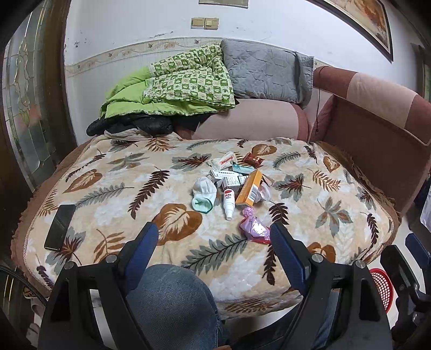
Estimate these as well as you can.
Query: I'd like the distance from the camera to the purple wrapper at x=255, y=227. Measure in cm. Answer in a sentence.
Result: The purple wrapper at x=255, y=227 lies at roughly 33.7cm from the camera.
Query: What margin of depth does the surface at x=97, y=154 have over the white spray bottle at x=228, y=201? Measure in cm. Answer in a sentence.
Result: The surface at x=97, y=154 is farther from the camera than the white spray bottle at x=228, y=201 by 20.1cm.
Query: Tell me the distance from the viewpoint to the leaf-patterned blanket at x=113, y=189. Measure in cm. Answer in a sentence.
Result: The camera sees the leaf-patterned blanket at x=113, y=189 at a depth of 45.1cm.
Query: how far is it the orange box at x=249, y=189 to the white spray bottle at x=228, y=201
Measure in cm. Answer in a sentence.
Result: The orange box at x=249, y=189 and the white spray bottle at x=228, y=201 are 6.2cm apart.
Query: the depth at the orange box at x=249, y=189? Measure in cm. Answer in a sentence.
Result: In this image, the depth of the orange box at x=249, y=189 is roughly 42.0cm.
